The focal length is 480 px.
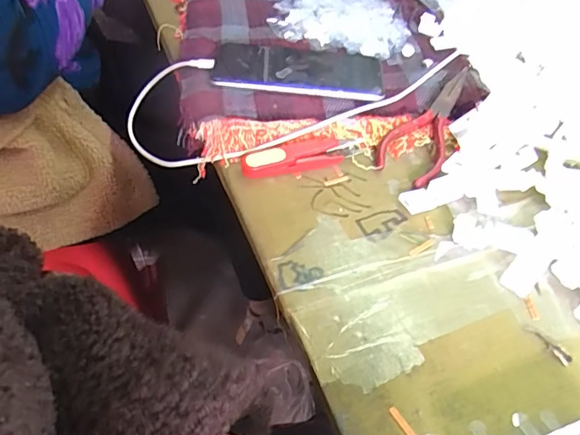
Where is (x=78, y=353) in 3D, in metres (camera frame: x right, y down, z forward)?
(-0.101, 0.065, 0.229)

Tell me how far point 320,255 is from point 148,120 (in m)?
0.49

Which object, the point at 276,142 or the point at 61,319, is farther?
the point at 276,142

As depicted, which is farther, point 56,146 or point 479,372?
point 56,146

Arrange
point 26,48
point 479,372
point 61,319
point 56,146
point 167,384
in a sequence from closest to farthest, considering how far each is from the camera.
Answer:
point 167,384, point 61,319, point 479,372, point 26,48, point 56,146

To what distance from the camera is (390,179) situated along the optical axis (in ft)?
1.33

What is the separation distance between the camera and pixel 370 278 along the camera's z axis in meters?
0.34

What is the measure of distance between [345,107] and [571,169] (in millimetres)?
201

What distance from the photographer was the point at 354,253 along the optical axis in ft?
1.15

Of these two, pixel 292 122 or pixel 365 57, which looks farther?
pixel 365 57

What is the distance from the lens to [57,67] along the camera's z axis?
1.613ft

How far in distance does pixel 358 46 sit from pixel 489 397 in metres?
0.36

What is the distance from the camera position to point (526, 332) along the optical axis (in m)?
0.32

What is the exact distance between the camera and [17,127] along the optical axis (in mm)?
513

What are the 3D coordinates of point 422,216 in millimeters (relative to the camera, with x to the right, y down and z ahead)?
(105, -1, 379)

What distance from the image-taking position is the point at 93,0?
21.87 inches

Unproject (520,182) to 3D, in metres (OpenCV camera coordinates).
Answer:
(0.193, -0.029, 0.400)

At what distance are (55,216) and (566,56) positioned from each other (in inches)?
24.75

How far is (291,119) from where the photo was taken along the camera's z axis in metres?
0.42

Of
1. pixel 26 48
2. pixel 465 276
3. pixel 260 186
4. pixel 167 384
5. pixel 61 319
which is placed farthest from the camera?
pixel 26 48

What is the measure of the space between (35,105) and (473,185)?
47.5cm

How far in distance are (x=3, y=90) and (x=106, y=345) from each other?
0.35 m

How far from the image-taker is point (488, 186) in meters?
0.40
